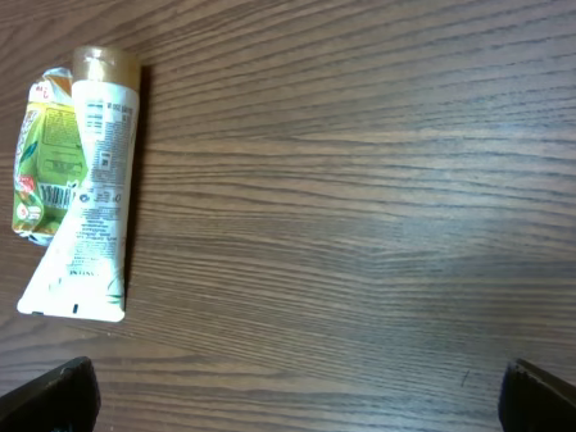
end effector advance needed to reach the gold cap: 9.7 inches
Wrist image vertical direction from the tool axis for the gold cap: up
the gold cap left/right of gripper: left
